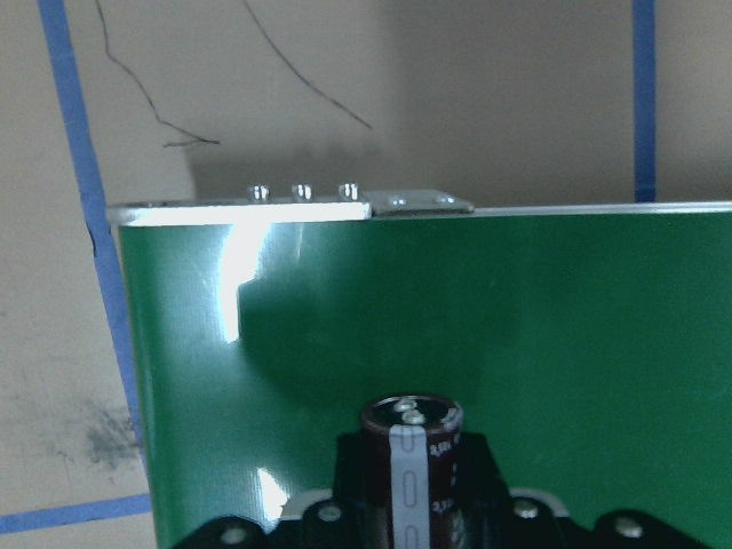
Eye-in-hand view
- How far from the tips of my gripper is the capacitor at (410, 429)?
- Approximately 1.1 in
